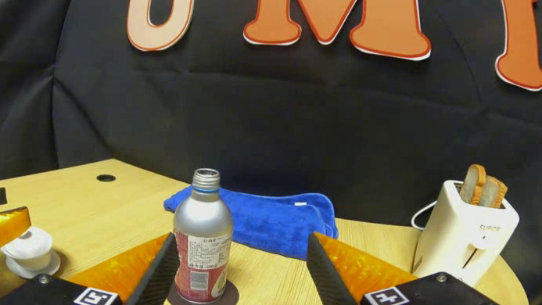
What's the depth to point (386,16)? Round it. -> ~32 cm
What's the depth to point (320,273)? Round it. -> ~12 cm
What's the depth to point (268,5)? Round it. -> ~38 cm
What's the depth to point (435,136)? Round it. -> ~37 cm
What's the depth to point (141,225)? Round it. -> ~37 cm
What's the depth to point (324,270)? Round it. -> ~11 cm
